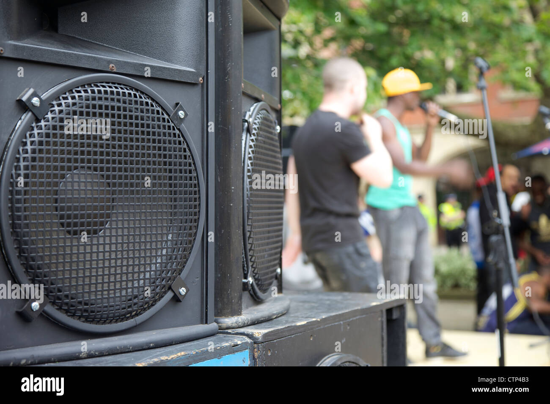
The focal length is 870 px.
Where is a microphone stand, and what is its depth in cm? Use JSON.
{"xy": [505, 219], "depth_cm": 473.1}
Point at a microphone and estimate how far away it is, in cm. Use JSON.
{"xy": [441, 113], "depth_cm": 493.4}
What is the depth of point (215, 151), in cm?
328.5
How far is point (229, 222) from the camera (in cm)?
327.5
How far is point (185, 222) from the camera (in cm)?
319.7
